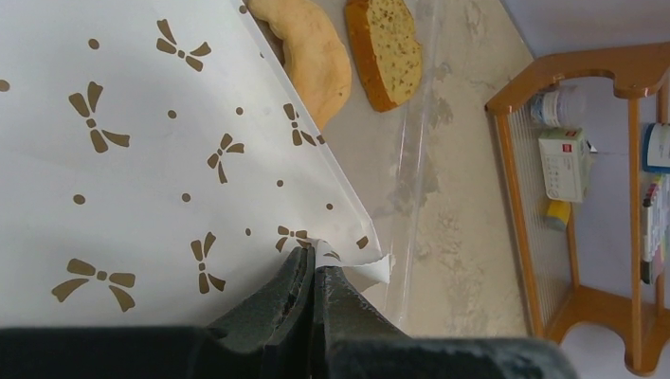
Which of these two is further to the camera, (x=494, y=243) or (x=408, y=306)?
(x=494, y=243)

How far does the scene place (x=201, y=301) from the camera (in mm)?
135

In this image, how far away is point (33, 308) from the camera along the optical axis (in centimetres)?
11.8

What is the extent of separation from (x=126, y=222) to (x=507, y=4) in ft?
1.926

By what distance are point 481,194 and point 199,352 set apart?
0.563 metres

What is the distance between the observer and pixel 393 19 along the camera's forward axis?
36.8 cm

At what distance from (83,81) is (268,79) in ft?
0.197

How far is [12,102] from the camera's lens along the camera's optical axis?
0.385 feet

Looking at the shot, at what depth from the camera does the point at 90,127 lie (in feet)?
0.418

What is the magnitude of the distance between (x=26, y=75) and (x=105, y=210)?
4.5cm

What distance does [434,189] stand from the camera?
484mm

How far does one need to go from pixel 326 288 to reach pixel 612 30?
61.7 centimetres

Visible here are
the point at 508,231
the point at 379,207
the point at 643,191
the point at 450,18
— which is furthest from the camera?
the point at 508,231

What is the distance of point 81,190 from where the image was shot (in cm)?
12.6

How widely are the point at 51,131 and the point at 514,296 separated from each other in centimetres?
69.5

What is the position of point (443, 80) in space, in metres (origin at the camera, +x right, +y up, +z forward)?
(0.125, 0.126, 0.469)

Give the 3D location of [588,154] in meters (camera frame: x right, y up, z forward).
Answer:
(0.384, 0.053, 0.612)

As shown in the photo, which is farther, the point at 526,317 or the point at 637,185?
the point at 526,317

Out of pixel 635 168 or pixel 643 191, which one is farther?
pixel 643 191

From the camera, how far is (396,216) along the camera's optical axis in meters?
0.443

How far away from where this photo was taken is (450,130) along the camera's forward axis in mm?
491

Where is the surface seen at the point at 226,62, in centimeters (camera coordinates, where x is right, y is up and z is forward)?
(-3.9, 4.6, 14.7)

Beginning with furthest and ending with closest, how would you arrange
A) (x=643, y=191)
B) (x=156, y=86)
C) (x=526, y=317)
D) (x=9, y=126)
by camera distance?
(x=526, y=317) → (x=643, y=191) → (x=156, y=86) → (x=9, y=126)
